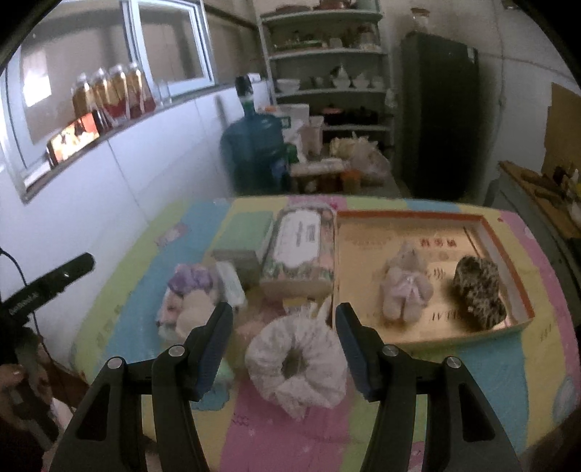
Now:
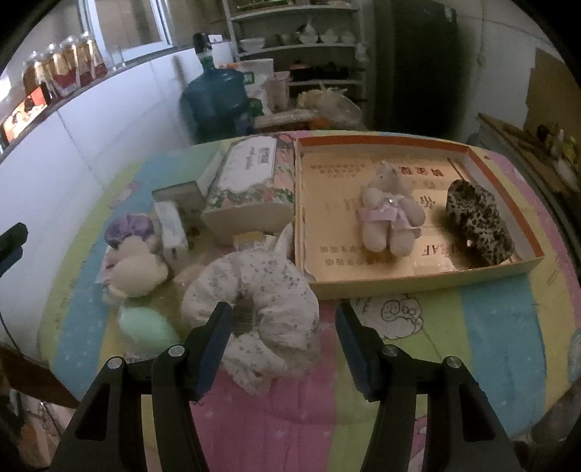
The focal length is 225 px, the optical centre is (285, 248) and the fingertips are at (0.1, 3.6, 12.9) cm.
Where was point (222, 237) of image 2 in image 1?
[272, 296]
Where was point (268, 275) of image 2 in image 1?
[315, 338]
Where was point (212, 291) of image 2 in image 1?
[272, 345]
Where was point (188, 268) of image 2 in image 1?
[249, 324]
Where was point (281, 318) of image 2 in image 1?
[322, 368]
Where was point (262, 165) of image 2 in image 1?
[309, 243]
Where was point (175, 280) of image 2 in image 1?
[237, 331]
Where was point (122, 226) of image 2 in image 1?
[188, 278]
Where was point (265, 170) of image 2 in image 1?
[312, 249]
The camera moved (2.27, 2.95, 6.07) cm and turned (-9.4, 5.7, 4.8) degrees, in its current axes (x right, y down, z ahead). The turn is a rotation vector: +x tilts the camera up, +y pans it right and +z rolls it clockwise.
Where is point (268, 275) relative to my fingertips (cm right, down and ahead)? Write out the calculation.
In image 1: (315, 338)
Lens distortion: too large to triangulate
Estimated depth ≈ 14.2 cm
Right of the camera = (x − centre x) × depth / focal length = (268 − 285) × 14.2 / 225 = -1.1 cm
Down from the camera = (y − centre y) × depth / focal length = (275 − 248) × 14.2 / 225 = 1.7 cm
Offset = (right, down, depth) − fingertips = (-1.1, 1.7, 14.2) − (0.1, 3.6, 12.9) = (-1.2, -1.9, 1.3) cm
Between the fingers? no
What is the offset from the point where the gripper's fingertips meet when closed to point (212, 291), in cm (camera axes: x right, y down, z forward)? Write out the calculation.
In image 1: (272, 345)
Lens distortion: small
Corrected for the turn = (272, 345) rotated by (9.4, -5.7, -4.8) degrees = (257, 306)
Parallax in x = 257 − 212 = 45 px
Pixels from centre = 257 − 285 = -28 px
Depth = (focal length × move right − pixels from centre × move ahead) / parallax = (225 × 2.27 − (-28) × 6.07) / 45 = (510.75 − (-169.96)) / 45 = 680.71 / 45 = 15.1 cm
Right of the camera ≈ -5.1 cm
Down from the camera ≈ 3.0 cm
Offset = (right, down, depth) − fingertips = (-5.1, 3.0, 15.1) − (0.1, 3.6, 12.9) = (-5.2, -0.6, 2.2) cm
Between the fingers? no
